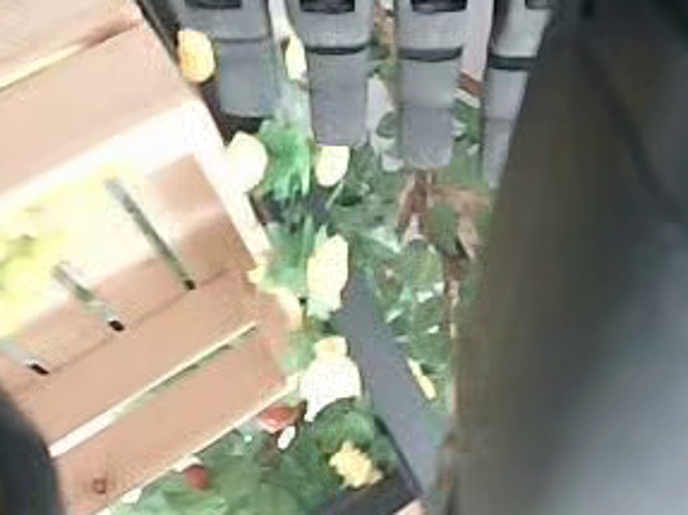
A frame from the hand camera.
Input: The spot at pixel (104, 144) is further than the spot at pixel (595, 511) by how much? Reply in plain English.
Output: The spot at pixel (104, 144) is farther by 252 millimetres.
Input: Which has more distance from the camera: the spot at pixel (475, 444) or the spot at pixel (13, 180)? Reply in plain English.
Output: The spot at pixel (13, 180) is more distant.
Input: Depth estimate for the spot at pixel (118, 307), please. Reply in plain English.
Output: Its depth is about 627 millimetres.
